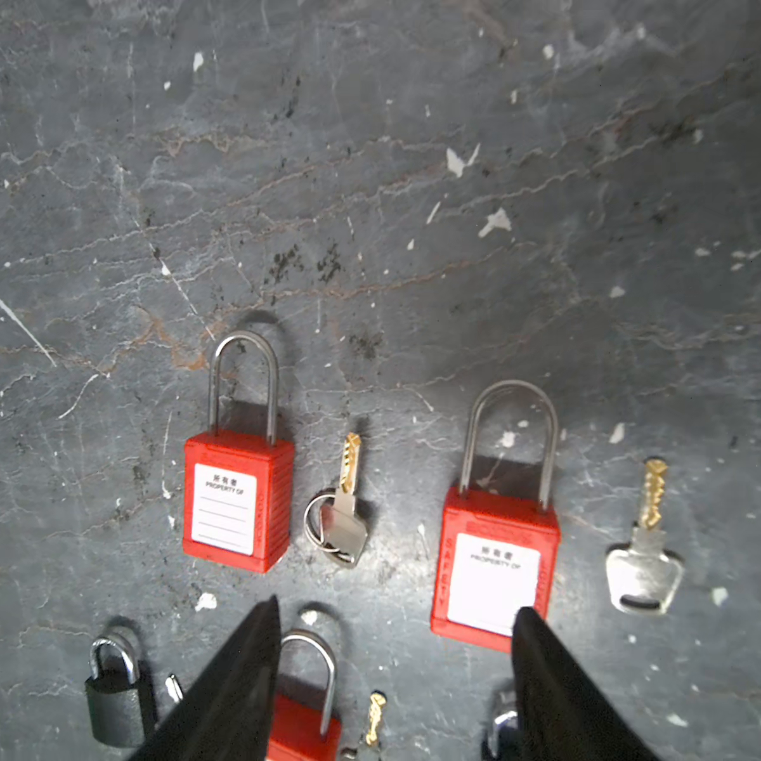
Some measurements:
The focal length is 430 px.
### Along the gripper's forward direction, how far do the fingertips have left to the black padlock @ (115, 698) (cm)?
~5.8 cm

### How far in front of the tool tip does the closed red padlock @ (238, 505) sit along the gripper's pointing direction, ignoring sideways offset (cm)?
~6.8 cm

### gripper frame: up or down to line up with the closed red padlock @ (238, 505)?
down

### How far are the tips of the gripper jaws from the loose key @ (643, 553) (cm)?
~10.5 cm

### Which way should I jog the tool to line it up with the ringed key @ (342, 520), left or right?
left

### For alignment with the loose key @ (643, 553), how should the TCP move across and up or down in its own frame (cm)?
right by 8.9 cm and down by 3.1 cm

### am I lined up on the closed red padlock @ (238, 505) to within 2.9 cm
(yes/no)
no

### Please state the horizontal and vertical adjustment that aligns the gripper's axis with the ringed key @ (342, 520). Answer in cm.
left by 1.9 cm and down by 3.9 cm

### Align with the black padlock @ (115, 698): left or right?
left

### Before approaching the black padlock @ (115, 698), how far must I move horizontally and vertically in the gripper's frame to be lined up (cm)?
left by 13.1 cm and down by 13.1 cm

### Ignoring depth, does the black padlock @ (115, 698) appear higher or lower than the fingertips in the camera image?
lower

